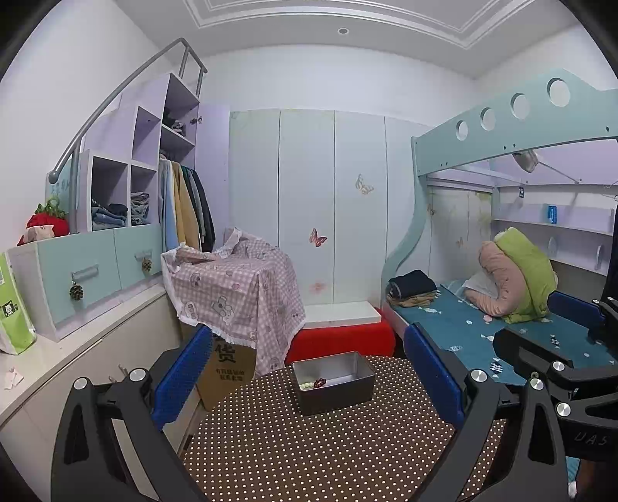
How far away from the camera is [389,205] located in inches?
67.25

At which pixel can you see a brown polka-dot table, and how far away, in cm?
(309, 455), 28.1 cm

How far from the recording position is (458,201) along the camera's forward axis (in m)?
1.72

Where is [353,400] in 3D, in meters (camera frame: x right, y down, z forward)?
(0.083, 0.268, 0.392)

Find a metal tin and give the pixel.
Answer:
(358,390)

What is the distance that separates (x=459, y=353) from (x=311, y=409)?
3.031 feet

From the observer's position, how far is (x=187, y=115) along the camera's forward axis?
1.38m

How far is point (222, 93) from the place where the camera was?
1.46 m

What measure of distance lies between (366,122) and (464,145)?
2.694 ft

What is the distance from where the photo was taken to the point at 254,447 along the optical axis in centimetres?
29.3

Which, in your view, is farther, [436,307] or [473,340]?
[436,307]

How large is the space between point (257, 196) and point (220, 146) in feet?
1.52

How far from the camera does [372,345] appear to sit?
4.927ft

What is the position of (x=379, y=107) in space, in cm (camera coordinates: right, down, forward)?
(54.8, -120.5, 156.8)

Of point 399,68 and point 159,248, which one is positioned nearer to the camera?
point 159,248

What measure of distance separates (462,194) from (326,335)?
5.314ft

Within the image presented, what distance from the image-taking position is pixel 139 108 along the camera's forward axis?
2.403 feet

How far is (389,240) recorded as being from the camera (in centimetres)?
175.5

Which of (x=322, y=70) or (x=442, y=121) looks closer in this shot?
(x=322, y=70)
